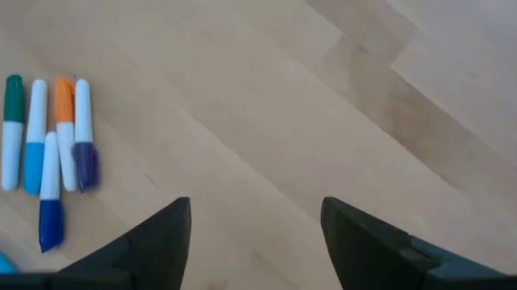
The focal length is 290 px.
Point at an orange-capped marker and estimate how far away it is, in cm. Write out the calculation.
Position in the image: (64, 85)
Edge pixels: (63, 77), (67, 190)
Size in the image = sqrt((67 - 63)**2 + (190 - 77)**2) = 113 px
Actual size ~ 8.8 cm
Depth = focal length * actual size / size in the image = 290 * 8.8 / 113 = 22.6 cm
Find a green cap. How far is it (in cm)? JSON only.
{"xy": [14, 110], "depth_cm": 21.8}
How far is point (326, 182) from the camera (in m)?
0.231
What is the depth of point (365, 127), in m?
0.239
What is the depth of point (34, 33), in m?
0.238
